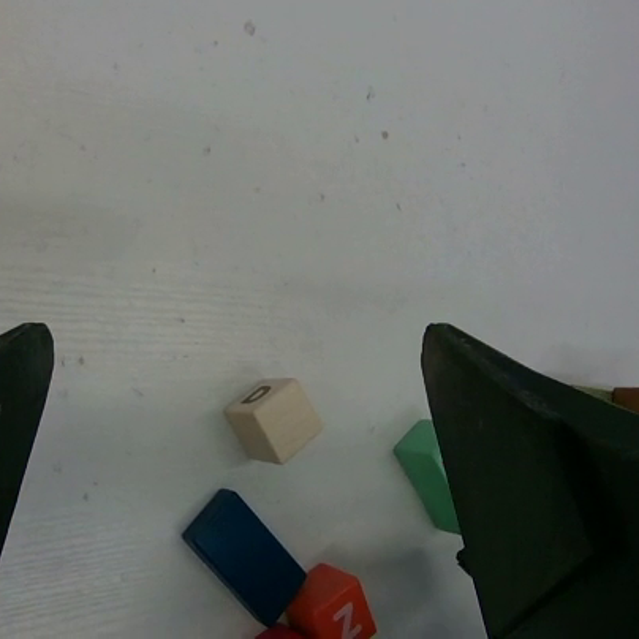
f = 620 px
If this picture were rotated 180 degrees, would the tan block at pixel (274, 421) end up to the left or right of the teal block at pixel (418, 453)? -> right
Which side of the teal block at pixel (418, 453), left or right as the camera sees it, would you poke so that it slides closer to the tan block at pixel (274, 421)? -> right
